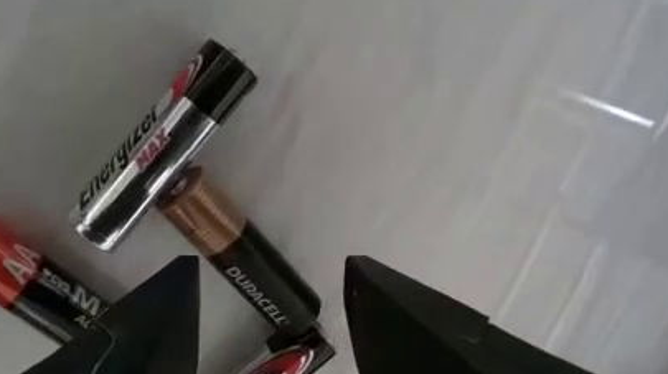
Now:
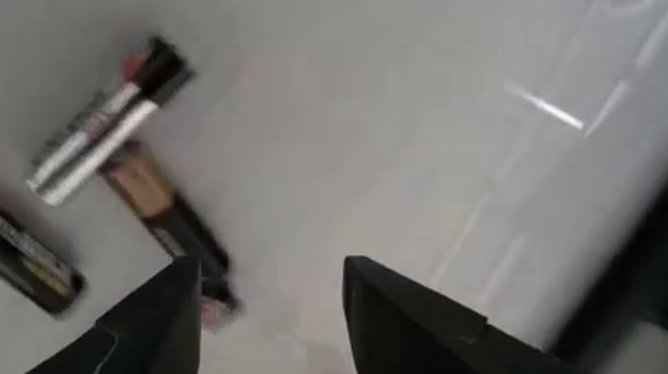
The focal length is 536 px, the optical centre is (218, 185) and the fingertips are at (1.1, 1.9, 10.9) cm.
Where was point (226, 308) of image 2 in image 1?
[315, 356]
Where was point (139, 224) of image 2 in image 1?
[206, 263]
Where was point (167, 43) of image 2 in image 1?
[224, 46]
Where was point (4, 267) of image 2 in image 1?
[56, 329]
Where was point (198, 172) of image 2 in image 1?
[268, 200]
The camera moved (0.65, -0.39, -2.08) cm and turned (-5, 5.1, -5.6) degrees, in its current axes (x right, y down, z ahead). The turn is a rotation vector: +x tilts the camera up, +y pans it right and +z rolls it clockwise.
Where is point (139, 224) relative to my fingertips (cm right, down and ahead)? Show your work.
In image 1: (206, 263)
Lens distortion: small
Corrected for the turn = (206, 263) rotated by (5, -5.1, 5.6) degrees = (153, 212)
Disparity in x = 153 - 139 = 14 px
Pixels from centre = 153 - 218 = -65 px
Depth = (focal length · move right - pixels from centre · move ahead) / disparity = (536 · 0.65 - (-65) · (-2.08)) / 14 = (348.4 - 135.2) / 14 = 213.2 / 14 = 15.2 cm
Right of the camera = (x - centre x) · depth / focal length = (139 - 218) · 15.2 / 536 = -2.2 cm
Down from the camera = (y - centre y) · depth / focal length = (224 - 185) · 15.2 / 536 = 1.1 cm
Offset = (right, down, depth) - fingertips = (-2.2, 1.1, 15.2) - (1.1, 1.9, 10.9) = (-3.3, -0.8, 4.3) cm
Is that point where the fingertips would close? no
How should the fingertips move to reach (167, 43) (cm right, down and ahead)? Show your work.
In image 1: (224, 46)
Lens distortion: small
Corrected for the turn = (224, 46) rotated by (5, -5.1, 5.6) degrees = (192, -7)
Disparity in y = -7 - 43 = -50 px
Pixels from centre = -7 - 185 = -192 px
Depth = (focal length · move down - pixels from centre · move ahead) / disparity = (536 · (-0.39) - (-192) · (-2.08)) / (-50) = (-209.04 - 399.36) / (-50) = -608.4 / (-50) = 12.2 cm
Right of the camera = (x - centre x) · depth / focal length = (167 - 218) · 12.2 / 536 = -1.2 cm
Down from the camera = (y - centre y) · depth / focal length = (43 - 185) · 12.2 / 536 = -3.2 cm
Offset = (right, down, depth) - fingertips = (-1.2, -3.2, 12.2) - (1.1, 1.9, 10.9) = (-2.3, -5.1, 1.3) cm
Is that point where the fingertips would close? no
